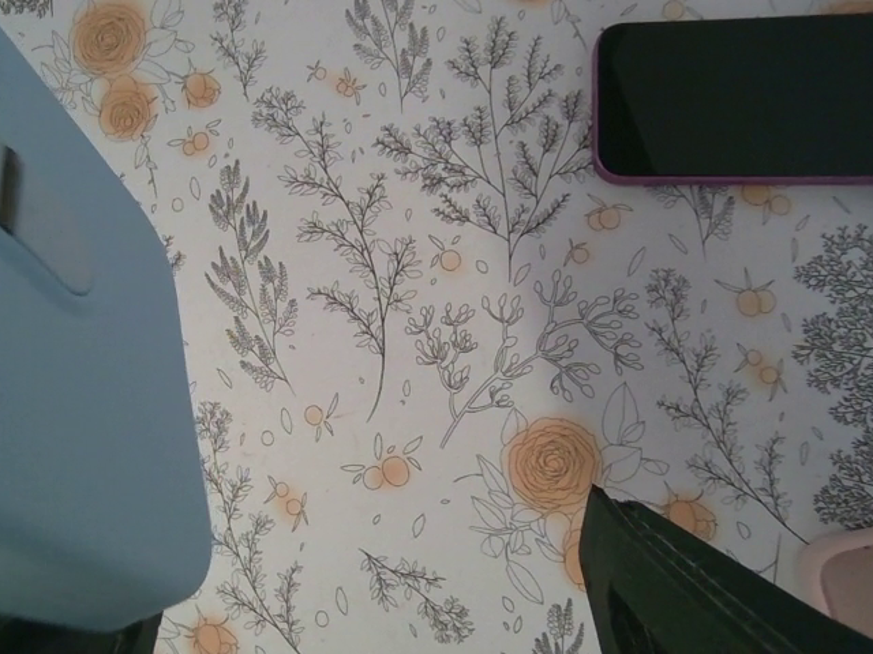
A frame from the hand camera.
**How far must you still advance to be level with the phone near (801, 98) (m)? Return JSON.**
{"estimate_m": 0.188}

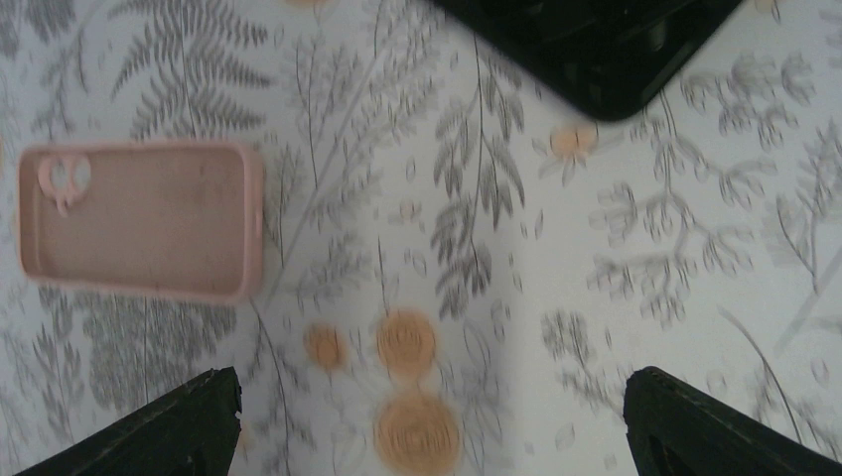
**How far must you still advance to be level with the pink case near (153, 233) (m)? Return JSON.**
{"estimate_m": 0.122}

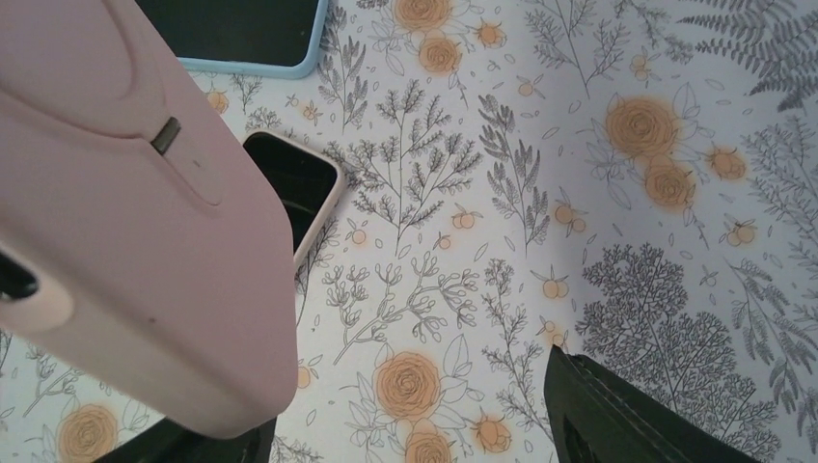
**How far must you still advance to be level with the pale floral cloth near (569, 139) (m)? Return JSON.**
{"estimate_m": 0.201}

